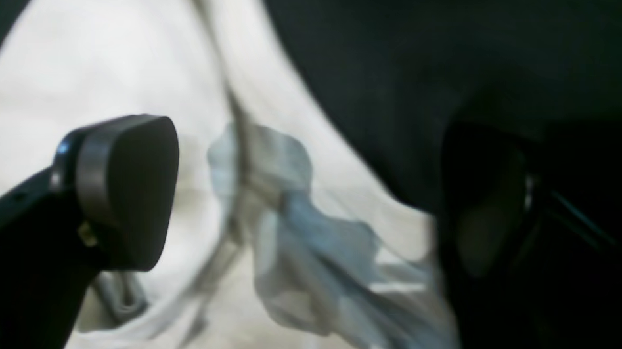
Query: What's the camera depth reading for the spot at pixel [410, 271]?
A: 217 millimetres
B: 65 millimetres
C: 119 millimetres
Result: C
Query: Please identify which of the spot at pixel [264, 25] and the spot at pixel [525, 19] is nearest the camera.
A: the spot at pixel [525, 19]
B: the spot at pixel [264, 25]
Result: A
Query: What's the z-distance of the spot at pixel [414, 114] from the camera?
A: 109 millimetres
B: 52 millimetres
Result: A
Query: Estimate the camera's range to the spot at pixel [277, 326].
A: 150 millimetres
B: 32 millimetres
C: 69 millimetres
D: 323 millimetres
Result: A
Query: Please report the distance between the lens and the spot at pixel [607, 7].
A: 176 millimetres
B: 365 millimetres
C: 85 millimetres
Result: C
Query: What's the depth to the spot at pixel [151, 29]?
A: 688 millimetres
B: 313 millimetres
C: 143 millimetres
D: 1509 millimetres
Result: C
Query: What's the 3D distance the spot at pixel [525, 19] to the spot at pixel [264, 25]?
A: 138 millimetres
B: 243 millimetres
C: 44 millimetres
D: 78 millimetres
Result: D
